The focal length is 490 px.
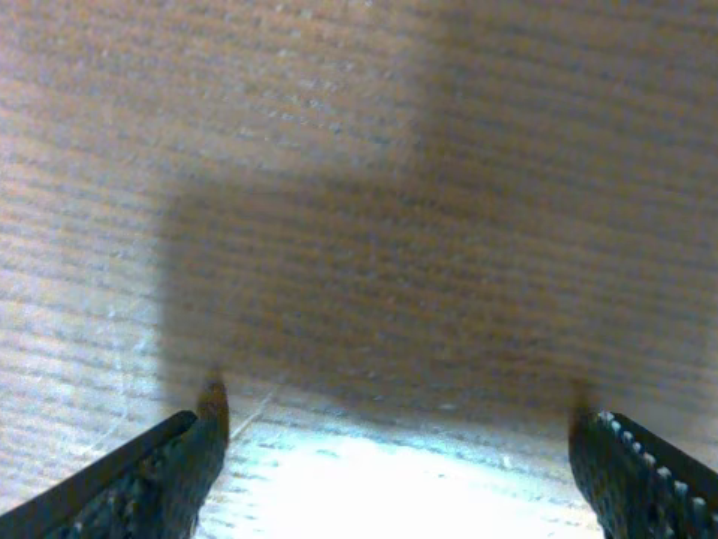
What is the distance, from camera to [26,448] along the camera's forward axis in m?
0.10

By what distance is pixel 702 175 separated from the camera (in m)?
0.08

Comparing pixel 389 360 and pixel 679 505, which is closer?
pixel 679 505

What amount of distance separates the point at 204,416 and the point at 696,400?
9.7cm

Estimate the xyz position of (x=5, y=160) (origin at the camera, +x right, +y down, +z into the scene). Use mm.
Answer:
(-63, -20, 92)

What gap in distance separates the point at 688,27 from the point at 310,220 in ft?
0.25

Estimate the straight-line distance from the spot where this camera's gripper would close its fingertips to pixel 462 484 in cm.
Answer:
1.7

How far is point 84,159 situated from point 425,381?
75 mm

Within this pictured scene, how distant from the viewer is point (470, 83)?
0.276ft

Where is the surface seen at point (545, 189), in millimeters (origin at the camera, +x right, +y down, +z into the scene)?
(34, -15, 86)

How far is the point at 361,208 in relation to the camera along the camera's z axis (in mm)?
89

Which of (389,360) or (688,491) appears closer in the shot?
(688,491)

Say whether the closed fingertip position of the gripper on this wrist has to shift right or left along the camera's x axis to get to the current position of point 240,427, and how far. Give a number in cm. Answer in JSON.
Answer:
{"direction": "left", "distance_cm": 3.1}

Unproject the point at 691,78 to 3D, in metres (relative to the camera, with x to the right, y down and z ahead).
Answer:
(0.059, -0.034, 0.081)

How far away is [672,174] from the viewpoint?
0.08 metres

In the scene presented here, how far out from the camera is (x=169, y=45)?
3.42 inches

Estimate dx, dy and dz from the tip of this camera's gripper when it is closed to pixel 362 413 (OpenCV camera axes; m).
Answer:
(-0.006, -0.005, 0.001)

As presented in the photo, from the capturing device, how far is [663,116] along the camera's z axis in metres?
0.08

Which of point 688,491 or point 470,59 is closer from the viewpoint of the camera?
point 688,491

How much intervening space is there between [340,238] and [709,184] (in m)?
0.07

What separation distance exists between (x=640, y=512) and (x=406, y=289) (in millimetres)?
54

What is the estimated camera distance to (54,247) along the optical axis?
95 millimetres

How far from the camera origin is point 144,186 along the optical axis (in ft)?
0.30

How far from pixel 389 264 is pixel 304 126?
29 mm
